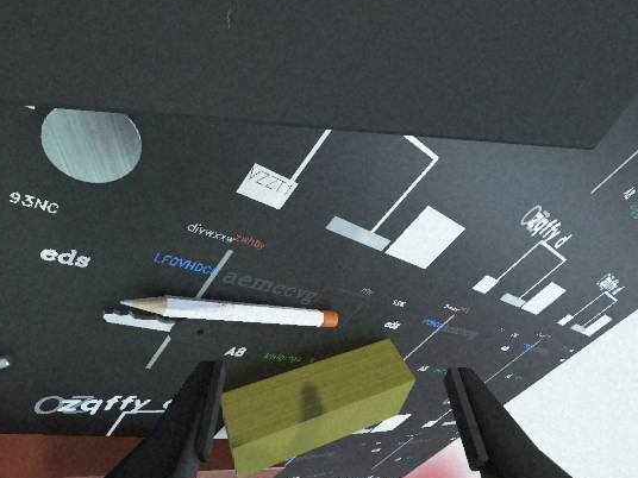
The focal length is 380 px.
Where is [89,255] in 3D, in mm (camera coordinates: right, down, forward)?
(-82, 6, 131)

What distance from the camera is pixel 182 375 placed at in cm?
20.1

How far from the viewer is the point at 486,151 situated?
18.5cm

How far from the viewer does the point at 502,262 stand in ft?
0.876

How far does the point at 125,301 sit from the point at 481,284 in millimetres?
232

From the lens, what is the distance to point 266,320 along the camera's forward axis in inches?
7.29

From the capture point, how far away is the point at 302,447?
25.1cm

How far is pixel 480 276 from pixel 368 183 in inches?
5.64

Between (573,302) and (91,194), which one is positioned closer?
(91,194)

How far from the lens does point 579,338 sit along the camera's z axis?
0.487 meters

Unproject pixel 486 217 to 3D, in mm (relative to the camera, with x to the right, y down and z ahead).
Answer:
(94, -12, 221)

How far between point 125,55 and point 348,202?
0.138 meters

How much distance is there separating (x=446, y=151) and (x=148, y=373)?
0.180 metres

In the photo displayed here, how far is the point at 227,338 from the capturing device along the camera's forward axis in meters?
0.196

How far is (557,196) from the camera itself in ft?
0.785
